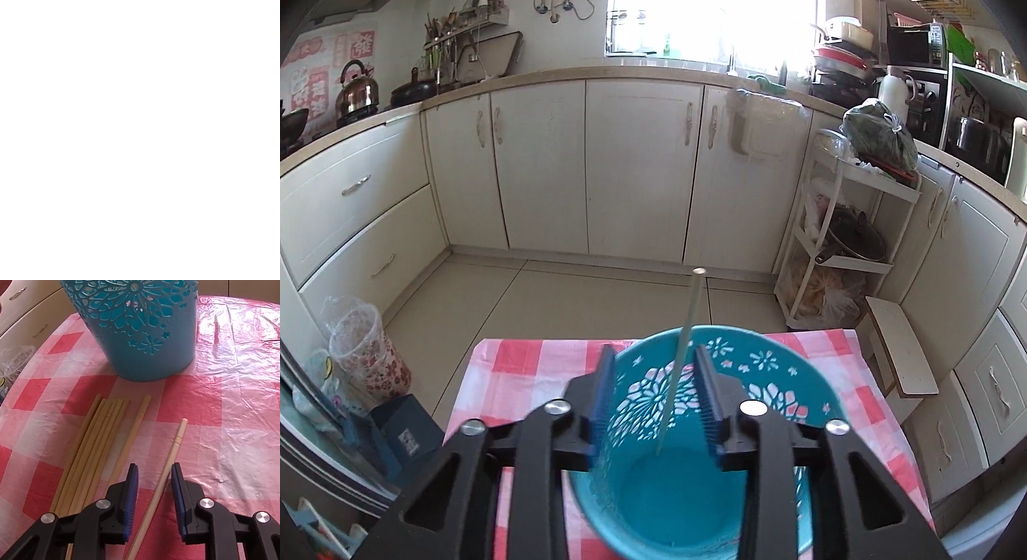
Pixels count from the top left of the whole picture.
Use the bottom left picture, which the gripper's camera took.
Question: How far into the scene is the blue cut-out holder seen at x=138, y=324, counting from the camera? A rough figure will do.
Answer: 5 inches

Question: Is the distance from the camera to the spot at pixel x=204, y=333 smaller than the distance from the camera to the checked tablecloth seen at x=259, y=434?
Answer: no

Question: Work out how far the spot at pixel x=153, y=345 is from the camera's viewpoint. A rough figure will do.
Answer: 6 inches

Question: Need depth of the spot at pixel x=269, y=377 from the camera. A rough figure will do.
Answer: 6 inches

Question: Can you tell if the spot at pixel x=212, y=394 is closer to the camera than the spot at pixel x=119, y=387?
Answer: yes

